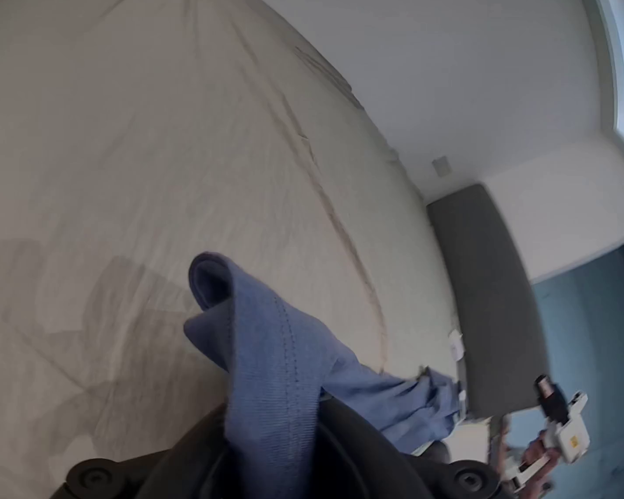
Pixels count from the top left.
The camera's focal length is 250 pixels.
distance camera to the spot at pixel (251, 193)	0.242 metres.
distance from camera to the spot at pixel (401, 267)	0.574 metres.
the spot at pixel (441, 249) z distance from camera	1.562 metres.
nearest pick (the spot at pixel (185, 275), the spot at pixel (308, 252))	The spot at pixel (185, 275).
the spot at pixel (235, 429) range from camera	0.061 metres.
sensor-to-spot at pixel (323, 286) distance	0.284 metres.
